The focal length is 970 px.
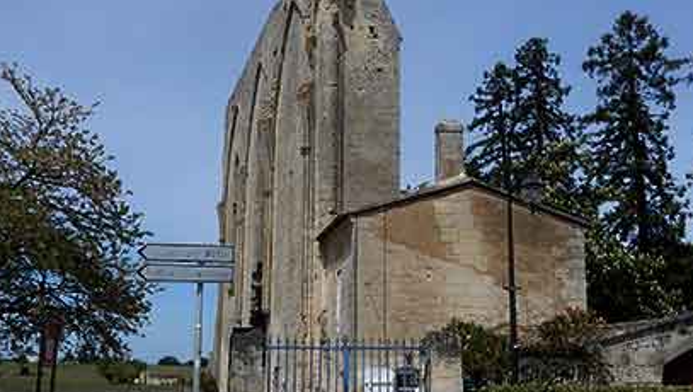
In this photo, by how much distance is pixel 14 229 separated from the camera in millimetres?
20530

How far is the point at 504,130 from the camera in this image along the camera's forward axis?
1745 inches

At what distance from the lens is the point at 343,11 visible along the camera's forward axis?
31.8 m

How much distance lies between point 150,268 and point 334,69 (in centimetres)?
1546

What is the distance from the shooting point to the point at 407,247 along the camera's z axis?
2398 centimetres

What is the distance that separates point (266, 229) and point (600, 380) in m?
21.9

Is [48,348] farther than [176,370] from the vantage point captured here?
No

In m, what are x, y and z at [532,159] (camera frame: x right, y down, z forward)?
(7.51, -1.48, 39.16)

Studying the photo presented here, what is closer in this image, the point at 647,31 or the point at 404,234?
the point at 404,234

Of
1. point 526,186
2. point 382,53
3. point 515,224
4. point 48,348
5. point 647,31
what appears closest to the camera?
point 48,348

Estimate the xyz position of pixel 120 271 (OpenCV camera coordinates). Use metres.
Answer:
(-5.25, 1.76, 22.78)

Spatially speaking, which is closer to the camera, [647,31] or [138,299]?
[138,299]

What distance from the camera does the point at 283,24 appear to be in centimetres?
3805

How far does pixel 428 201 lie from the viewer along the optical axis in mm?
24298

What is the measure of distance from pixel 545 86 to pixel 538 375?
25.5 m

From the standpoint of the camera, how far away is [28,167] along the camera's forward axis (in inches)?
853

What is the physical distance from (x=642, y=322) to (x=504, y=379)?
10.4ft

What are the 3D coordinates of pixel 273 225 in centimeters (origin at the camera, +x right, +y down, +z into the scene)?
(-287, 117, 3833)

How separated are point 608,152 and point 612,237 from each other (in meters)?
3.79

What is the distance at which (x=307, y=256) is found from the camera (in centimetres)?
2994

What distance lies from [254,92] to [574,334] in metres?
26.6

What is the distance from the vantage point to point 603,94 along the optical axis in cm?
3958

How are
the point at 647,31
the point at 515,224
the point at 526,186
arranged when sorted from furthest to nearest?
the point at 647,31 → the point at 515,224 → the point at 526,186
